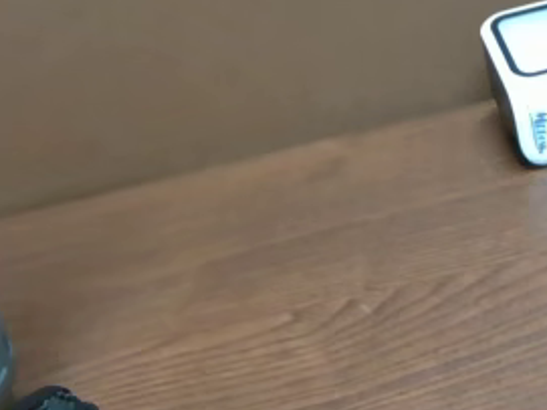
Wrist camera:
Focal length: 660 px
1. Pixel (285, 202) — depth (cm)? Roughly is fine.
54 cm
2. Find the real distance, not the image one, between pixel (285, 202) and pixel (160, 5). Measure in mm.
216 mm
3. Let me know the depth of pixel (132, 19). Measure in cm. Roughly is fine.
62 cm
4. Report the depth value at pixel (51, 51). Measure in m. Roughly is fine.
0.65 m
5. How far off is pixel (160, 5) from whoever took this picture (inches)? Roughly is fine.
24 in
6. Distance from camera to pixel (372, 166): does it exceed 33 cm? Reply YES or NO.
YES
